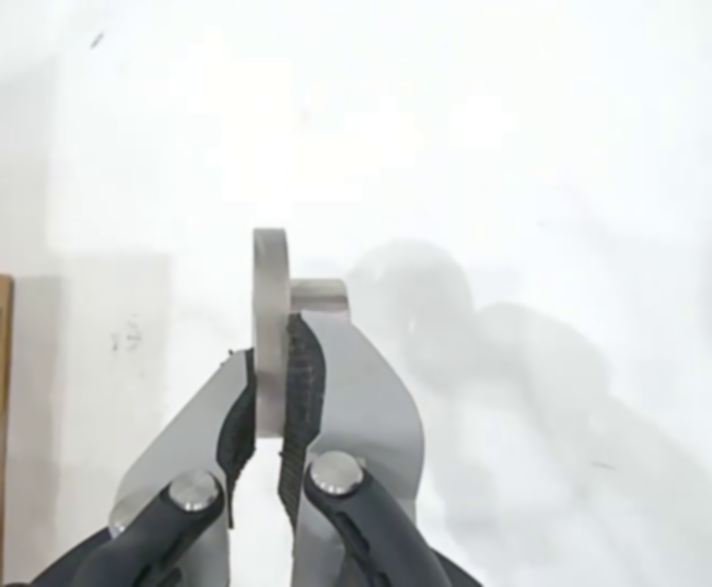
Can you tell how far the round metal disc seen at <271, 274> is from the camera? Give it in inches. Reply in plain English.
It's roughly 4.8 inches from the lens.

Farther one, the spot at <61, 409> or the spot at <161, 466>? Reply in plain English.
The spot at <61, 409> lies farther out.

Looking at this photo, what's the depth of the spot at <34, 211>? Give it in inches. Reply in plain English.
Its depth is about 12.2 inches.

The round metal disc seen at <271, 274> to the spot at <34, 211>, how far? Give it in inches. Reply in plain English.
approx 10.5 inches

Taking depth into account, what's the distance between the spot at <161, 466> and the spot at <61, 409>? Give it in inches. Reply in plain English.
~9.6 inches

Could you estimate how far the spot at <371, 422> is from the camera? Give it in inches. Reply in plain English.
I'd say 3.8 inches.

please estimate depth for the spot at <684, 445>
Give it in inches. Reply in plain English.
About 5.6 inches from the camera.

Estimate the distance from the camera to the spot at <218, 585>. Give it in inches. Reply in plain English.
I'd say 3.4 inches.

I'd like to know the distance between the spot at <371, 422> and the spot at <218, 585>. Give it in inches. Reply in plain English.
My estimate is 1.6 inches.

